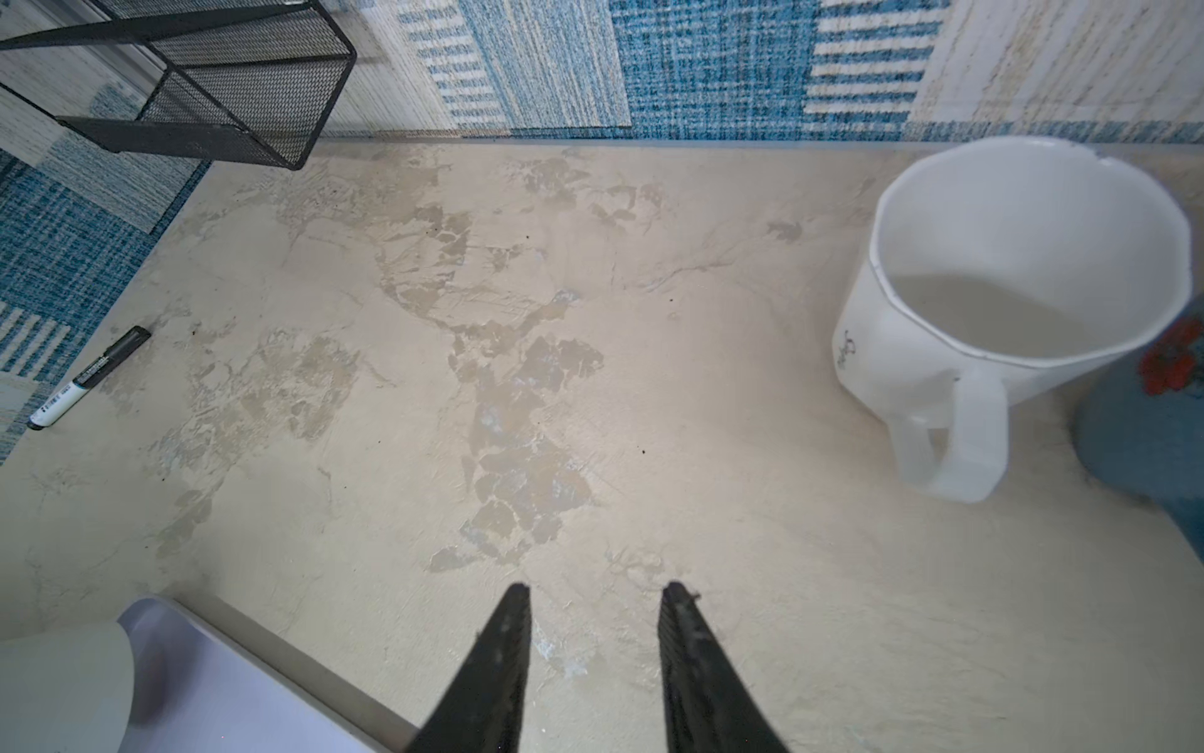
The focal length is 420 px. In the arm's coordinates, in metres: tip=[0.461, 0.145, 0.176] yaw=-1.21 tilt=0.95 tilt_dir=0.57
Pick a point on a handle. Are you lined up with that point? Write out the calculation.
Handle: at (959, 477)
Going straight down, the gripper lands at: (673, 601)
Gap right in the picture ≈ 0.106 m
Gap up in the picture ≈ 0.034 m
Picture right, in the arm's axes = (cos(yaw), sin(yaw)) = (cos(-1.21), sin(-1.21)) = (0.353, -0.936)
Picture up, in the arm's axes = (-sin(yaw), cos(yaw)) = (0.936, 0.353)
Move = gap right × picture right + gap up × picture up = 0.106 × (0.353, -0.936) + 0.034 × (0.936, 0.353) = (0.069, -0.087) m
Target = tip + move = (0.461, 0.145) + (0.069, -0.087) = (0.530, 0.058) m
Distance to move = √(0.069² + (-0.087)²) = 0.111 m
Lined up (within 0.02 m)? 0.111 ≥ 0.02, so no
